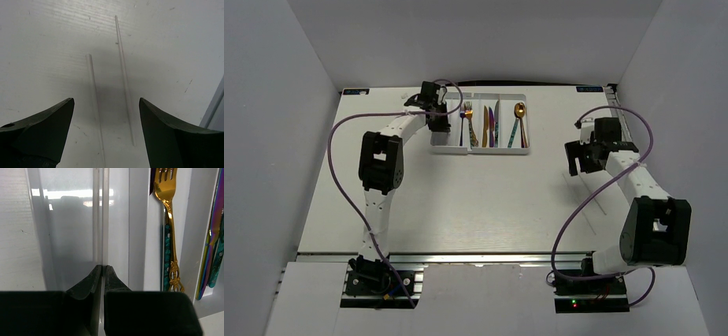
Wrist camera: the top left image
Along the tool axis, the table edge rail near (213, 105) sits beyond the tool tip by 0.059 m.
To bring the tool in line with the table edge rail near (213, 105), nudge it right.
